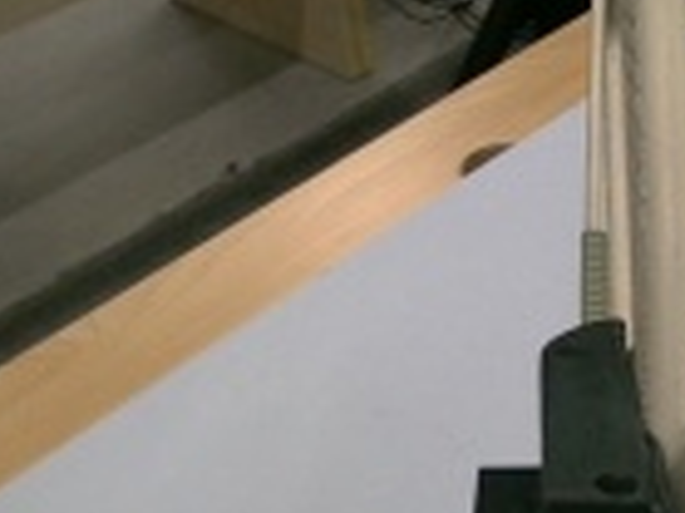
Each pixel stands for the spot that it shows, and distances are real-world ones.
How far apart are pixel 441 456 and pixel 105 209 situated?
1364mm

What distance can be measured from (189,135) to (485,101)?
123.1 cm

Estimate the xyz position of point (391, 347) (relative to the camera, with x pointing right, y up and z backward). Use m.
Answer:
(0.025, -0.044, -0.511)

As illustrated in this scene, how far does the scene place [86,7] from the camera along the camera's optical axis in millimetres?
2334

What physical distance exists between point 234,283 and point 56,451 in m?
0.13

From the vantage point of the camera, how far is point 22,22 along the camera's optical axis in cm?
155.9

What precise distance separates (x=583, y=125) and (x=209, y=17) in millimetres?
1683

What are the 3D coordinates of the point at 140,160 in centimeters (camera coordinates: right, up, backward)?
(-31.4, 15.1, -184.3)

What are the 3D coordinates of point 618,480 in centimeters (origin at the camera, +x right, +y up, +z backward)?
(2.1, -1.7, -7.9)

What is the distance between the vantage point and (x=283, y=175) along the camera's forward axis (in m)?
1.75

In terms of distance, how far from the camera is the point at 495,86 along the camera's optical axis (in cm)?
71.6

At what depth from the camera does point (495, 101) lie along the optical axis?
701 millimetres

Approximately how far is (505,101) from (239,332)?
0.26m

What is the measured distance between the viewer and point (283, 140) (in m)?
1.83

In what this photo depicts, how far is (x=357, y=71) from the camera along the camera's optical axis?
1.94 m

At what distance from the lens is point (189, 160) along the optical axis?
1821mm

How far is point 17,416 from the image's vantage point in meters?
0.55
